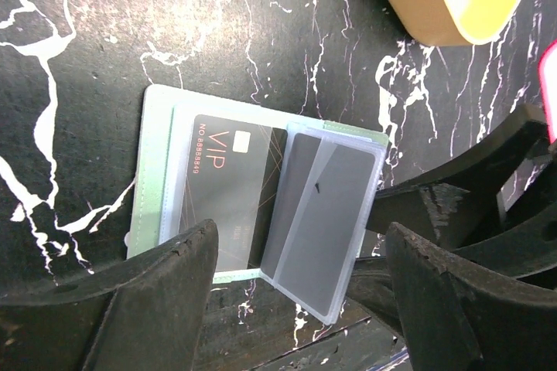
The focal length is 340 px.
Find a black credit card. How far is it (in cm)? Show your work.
Location: (237, 147)
Opposite edges: (219, 250), (242, 121)
Span in pixels = sqrt((242 - 219)^2 + (250 - 121)^2) = 131 px
Physical span: about 7.3 cm
Distance from the camera = focal length * physical span / span in pixels = 340 * 7.3 / 131 = 18.9 cm
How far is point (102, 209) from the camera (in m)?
0.155
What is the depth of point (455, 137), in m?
0.293
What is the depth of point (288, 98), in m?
0.193
